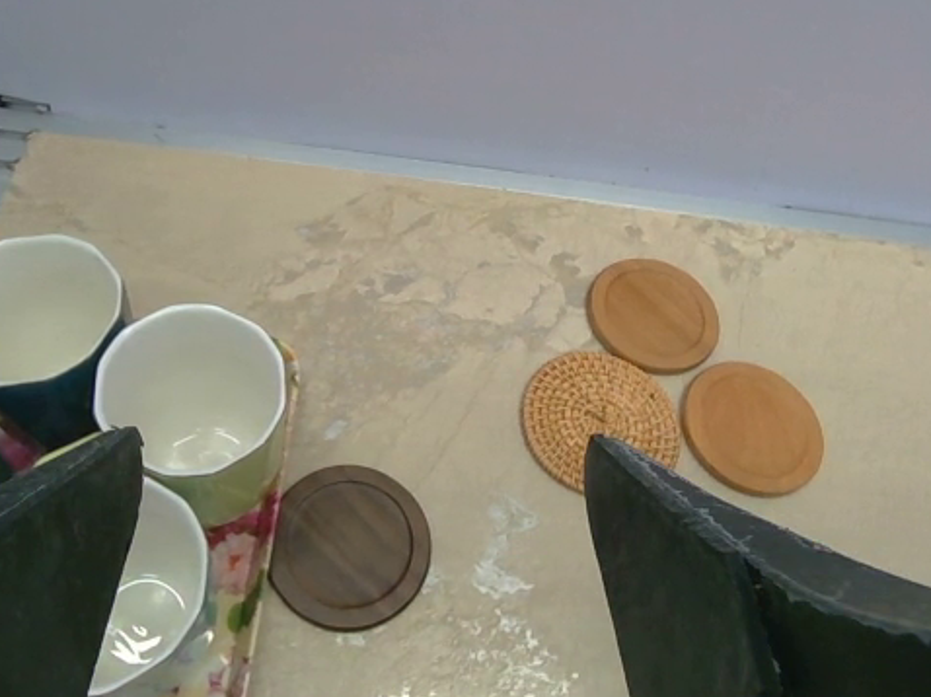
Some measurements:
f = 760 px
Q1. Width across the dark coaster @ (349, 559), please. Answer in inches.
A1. 3.3

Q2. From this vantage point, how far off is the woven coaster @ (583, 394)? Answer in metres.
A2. 0.476

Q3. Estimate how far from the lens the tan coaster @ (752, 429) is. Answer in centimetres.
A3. 47.4

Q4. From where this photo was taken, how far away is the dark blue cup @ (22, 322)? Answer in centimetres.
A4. 37.1

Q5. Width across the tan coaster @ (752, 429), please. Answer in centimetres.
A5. 8.9

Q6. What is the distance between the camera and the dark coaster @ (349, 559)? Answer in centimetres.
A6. 40.7

